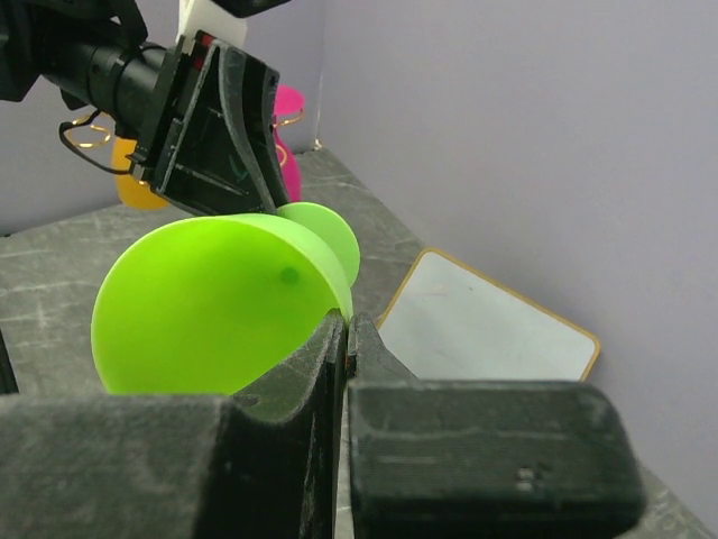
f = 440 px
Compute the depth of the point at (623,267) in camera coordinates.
about 0.590 meters
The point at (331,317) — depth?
about 0.133 meters
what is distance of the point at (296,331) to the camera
about 0.186 meters
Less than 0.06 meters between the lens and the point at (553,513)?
yes
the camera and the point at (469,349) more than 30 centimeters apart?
yes
